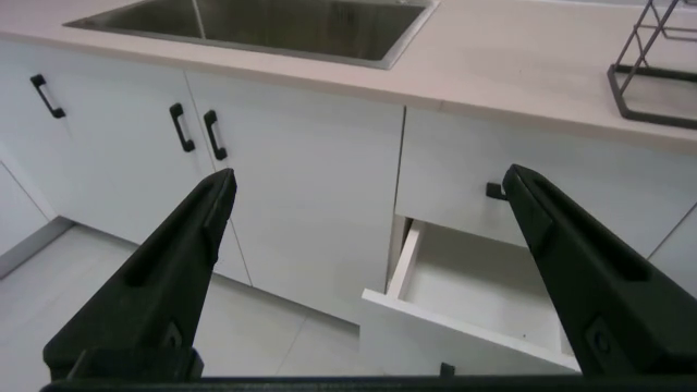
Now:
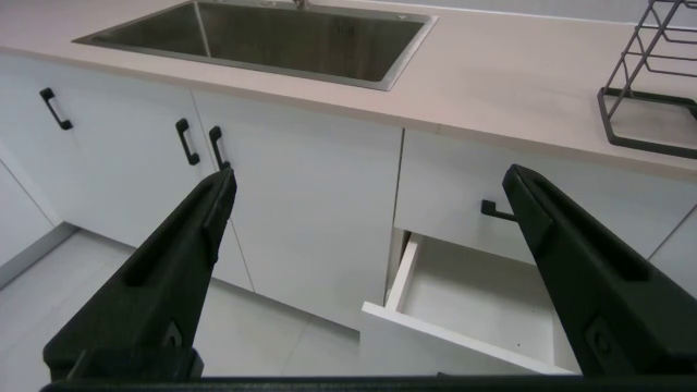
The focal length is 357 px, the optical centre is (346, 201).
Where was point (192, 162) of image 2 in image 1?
[186, 149]
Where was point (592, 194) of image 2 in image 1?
[604, 173]
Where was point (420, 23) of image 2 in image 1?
[421, 7]
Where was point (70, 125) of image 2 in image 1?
[62, 114]
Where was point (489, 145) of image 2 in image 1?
[495, 122]
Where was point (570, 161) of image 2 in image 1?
[580, 138]
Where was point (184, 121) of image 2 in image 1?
[178, 106]
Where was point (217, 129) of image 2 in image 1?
[212, 113]
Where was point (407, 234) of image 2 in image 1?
[409, 221]
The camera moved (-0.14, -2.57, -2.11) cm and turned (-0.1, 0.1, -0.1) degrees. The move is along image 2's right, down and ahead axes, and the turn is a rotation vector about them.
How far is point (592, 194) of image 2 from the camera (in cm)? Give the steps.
Match in image 1: (604, 173)
Lens distortion: small
With the camera's turn undone = (604, 173) rotated by (0.1, -0.1, 0.1) degrees = (603, 173)
Disparity in y = 173 − 194 = -21 px
Pixels from centre = 173 − 201 = -28 px
Depth = (focal length × move down − pixels from centre × move ahead) / disparity = (357 × (-2.57) − (-28) × (-2.11)) / (-21) = (-917.49 − 59.08) / (-21) = -976.57 / (-21) = 46.5 cm
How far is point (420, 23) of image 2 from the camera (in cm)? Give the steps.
Match in image 1: (421, 7)
Lens distortion: small
With the camera's turn undone = (421, 7) rotated by (0.1, -0.1, 0.1) degrees = (421, 6)
Disparity in y = 6 − 23 = -17 px
Pixels from centre = 6 − 201 = -195 px
Depth = (focal length × move down − pixels from centre × move ahead) / disparity = (357 × (-2.57) − (-195) × (-2.11)) / (-17) = (-917.49 − 411.45) / (-17) = -1328.94 / (-17) = 78.2 cm
